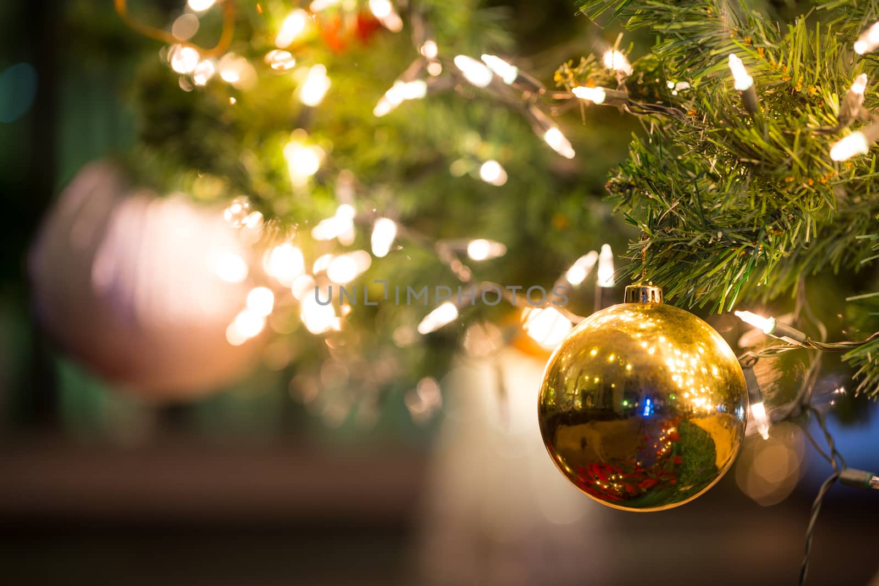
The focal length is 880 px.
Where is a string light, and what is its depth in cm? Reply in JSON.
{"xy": [773, 328], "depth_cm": 30.2}
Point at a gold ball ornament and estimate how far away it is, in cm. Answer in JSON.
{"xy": [643, 405], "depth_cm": 28.5}
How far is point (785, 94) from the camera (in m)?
0.295
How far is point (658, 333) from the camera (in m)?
0.293
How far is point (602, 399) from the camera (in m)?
0.289
